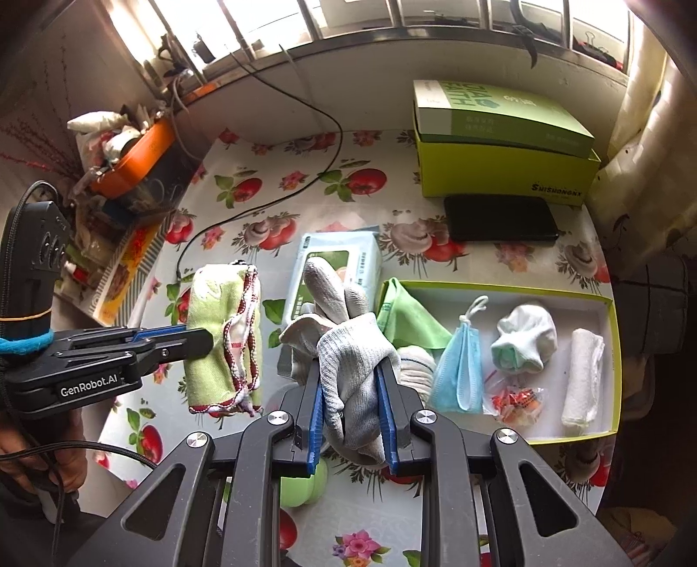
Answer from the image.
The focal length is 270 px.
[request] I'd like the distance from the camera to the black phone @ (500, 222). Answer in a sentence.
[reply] I'd say 12.0 in.
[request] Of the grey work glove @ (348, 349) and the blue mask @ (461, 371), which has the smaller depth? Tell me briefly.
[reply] Going with the grey work glove.
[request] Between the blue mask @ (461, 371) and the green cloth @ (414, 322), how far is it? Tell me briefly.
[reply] 2.6 in
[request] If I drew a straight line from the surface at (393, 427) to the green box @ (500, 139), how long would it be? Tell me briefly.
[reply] About 13.1 in, straight-line.
